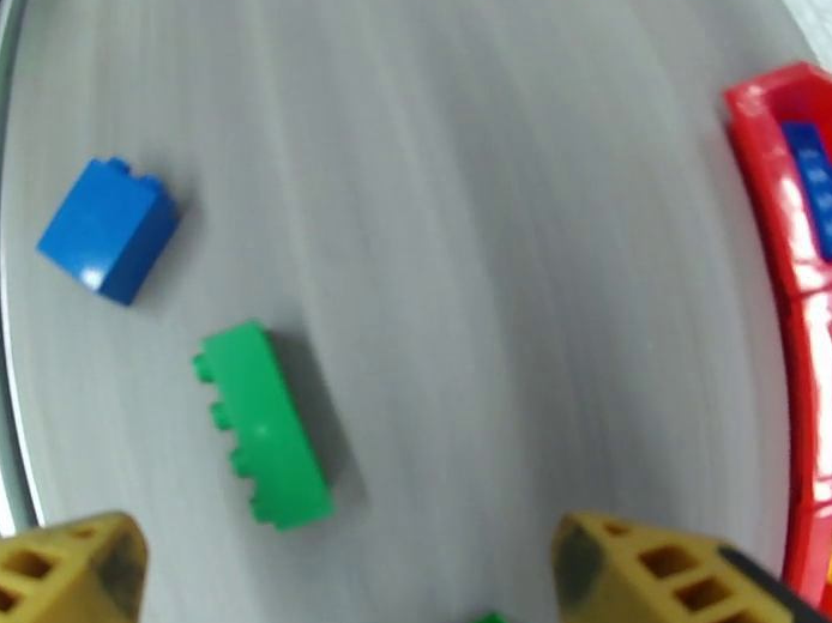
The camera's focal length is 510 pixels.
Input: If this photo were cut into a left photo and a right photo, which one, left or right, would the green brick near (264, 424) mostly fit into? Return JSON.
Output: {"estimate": "left"}
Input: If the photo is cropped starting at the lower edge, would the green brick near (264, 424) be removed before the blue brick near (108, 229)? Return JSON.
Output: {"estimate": "yes"}
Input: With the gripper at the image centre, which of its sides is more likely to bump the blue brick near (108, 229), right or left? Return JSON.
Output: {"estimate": "left"}
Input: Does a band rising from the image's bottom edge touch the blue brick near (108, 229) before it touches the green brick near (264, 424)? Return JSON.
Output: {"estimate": "no"}
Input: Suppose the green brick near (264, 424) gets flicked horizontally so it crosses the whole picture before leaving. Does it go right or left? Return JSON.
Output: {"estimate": "right"}
